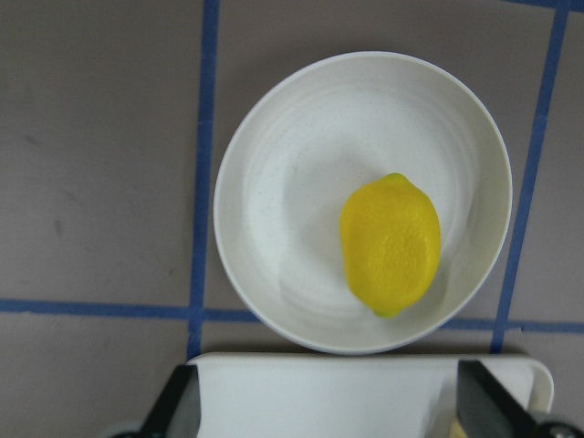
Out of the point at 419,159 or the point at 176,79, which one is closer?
the point at 176,79

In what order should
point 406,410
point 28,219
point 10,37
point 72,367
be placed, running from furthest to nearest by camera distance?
1. point 406,410
2. point 72,367
3. point 28,219
4. point 10,37

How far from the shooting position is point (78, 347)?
0.31 metres

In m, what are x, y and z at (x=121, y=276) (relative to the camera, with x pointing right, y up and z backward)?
(-0.121, -0.040, -0.299)

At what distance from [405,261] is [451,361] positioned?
135mm

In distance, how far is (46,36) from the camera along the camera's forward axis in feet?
0.85

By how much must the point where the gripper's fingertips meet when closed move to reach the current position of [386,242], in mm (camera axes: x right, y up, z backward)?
(43, 45, -89)

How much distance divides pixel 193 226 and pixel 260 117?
0.09 metres

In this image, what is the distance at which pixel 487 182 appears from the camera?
0.29 meters

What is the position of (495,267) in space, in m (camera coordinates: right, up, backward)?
(0.155, -0.036, -0.326)

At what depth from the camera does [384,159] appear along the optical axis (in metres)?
0.29

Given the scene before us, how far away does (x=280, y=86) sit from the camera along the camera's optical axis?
25.1 centimetres

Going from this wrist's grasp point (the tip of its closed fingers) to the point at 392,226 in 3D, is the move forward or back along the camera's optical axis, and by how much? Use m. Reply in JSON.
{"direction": "forward", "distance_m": 0.088}

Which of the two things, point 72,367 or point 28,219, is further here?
point 72,367

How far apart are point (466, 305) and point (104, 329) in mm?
274

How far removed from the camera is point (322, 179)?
0.29 m

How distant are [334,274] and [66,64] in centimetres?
22.3

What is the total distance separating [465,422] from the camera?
5.48 inches

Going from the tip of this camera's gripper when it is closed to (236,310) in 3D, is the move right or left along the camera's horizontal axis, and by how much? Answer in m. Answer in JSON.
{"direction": "left", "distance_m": 0.054}

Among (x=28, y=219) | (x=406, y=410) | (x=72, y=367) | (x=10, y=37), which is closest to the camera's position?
(x=10, y=37)

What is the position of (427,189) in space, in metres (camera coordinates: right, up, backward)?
(0.095, 0.022, -0.300)

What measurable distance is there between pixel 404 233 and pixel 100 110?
0.20 meters

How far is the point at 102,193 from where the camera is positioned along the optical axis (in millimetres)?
284

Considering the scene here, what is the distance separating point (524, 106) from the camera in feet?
0.98

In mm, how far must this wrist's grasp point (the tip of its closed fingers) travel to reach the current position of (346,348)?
147

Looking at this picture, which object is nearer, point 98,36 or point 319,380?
point 98,36

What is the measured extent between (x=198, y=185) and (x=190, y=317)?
0.321 ft
